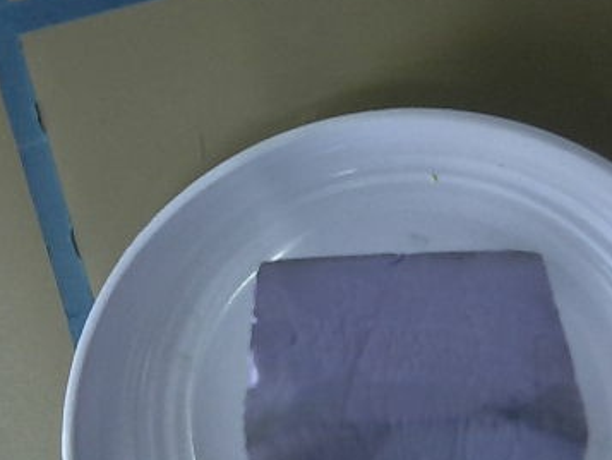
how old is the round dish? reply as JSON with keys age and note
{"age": null, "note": "can't tell the dish's age from a photo"}

Please tell me the depth of the point at (108, 237) as seen from the camera. Measure in centimeters.
24.6 centimeters

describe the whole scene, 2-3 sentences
A pale round dish with a raised rim fills much of the lower frame, with a purple squarish item lying in it. The dish rests on a tan surface, and blue strips form a corner at the upper left. Both the dish and the item run off the bottom of the frame.

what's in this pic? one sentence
A purple, roughly square object sits in a round, pale plate or shallow bowl on a tan surface marked with blue tape-like strips.

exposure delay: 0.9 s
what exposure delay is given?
0.9 s

Is the purple block at (403, 400) nearer the camera than the point at (306, 189), or is it the reverse?
The purple block at (403, 400)

